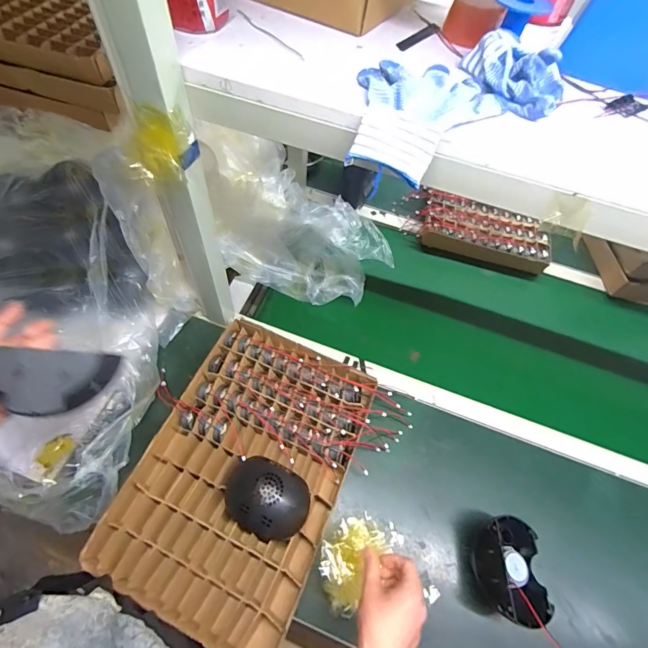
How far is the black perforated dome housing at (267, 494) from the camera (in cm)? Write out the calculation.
Edge pixels: (223, 497), (310, 497)
Physical size ≈ 13.0 cm
Apparent size = 310 - 223 = 87 px
Focal length ≈ 370 px
Depth = focal length * physical size / apparent size = 370 * 13.0 / 87 = 55.3 cm
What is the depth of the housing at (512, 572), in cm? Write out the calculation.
Edge pixels: (498, 516), (525, 628)
Physical size ≈ 17.7 cm
Apparent size = sqrt((525 - 498)^2 + (628 - 516)^2) = 115 px
Depth = focal length * physical size / apparent size = 370 * 17.7 / 115 = 56.9 cm
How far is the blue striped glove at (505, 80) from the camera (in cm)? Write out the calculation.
Edge pixels: (483, 36), (555, 109)
Physical size ≈ 10.8 cm
Apparent size = sqrt((555 - 483)^2 + (109 - 36)^2) = 103 px
Depth = focal length * physical size / apparent size = 370 * 10.8 / 103 = 38.8 cm
